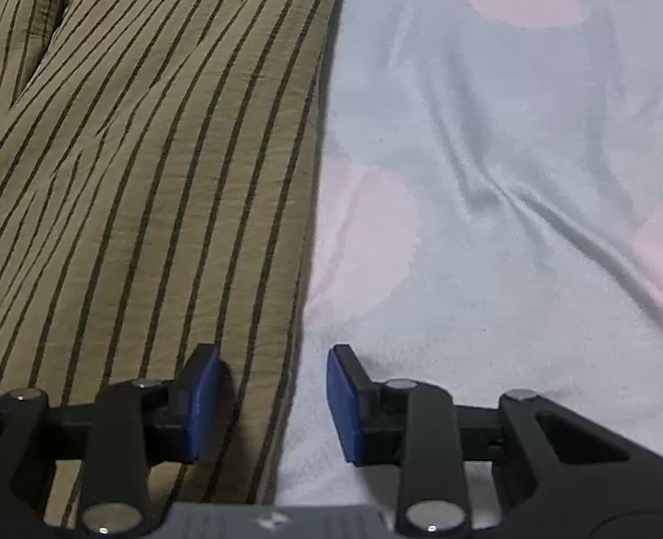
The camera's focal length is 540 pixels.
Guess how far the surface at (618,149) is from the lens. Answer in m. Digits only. 0.188
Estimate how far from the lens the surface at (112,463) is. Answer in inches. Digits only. 2.7
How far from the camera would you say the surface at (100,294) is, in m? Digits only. 0.169
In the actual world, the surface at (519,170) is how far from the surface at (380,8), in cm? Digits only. 12.4
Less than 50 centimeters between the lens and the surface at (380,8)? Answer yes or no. Yes.
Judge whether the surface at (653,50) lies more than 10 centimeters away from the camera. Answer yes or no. Yes.
